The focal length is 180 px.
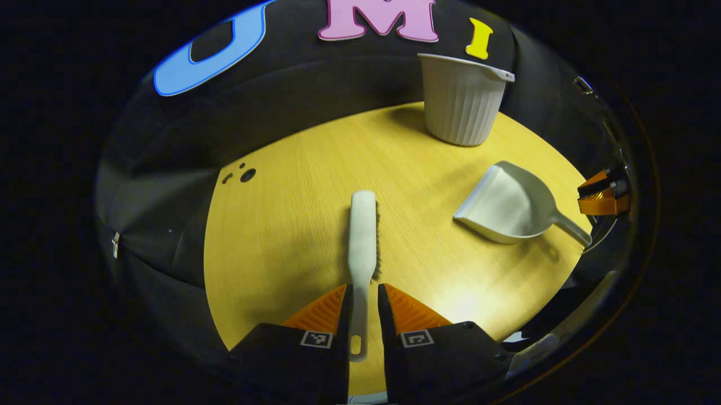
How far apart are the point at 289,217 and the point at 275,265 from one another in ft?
0.26

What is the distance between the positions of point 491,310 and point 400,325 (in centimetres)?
14.8

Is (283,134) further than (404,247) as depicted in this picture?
Yes

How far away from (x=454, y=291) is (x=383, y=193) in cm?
16.5

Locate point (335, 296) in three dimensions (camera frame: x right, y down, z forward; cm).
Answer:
(-1.8, 7.7, 11.6)

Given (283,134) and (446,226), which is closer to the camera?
(446,226)

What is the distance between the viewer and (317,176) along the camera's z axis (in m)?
0.27

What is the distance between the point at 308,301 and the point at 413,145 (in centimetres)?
30.8

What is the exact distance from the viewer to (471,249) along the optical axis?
17.6 cm

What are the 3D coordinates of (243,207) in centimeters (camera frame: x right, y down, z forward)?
(-20.0, 0.5, 26.4)

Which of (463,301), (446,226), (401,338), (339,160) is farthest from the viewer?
(339,160)

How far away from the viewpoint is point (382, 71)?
0.876 feet

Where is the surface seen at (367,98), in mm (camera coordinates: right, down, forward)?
(17, -269, 336)

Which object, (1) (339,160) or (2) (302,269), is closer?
(2) (302,269)

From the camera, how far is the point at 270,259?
0.669 ft

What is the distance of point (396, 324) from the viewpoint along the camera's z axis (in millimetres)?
80

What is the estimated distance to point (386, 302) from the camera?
4.16 inches

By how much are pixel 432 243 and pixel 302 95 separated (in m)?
0.35

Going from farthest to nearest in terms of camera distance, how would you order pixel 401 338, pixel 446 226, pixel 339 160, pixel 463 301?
pixel 339 160
pixel 446 226
pixel 463 301
pixel 401 338

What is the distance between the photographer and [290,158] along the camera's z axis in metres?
0.31

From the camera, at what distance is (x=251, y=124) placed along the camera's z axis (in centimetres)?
27.6

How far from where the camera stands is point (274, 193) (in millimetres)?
269

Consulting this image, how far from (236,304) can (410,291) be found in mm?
227
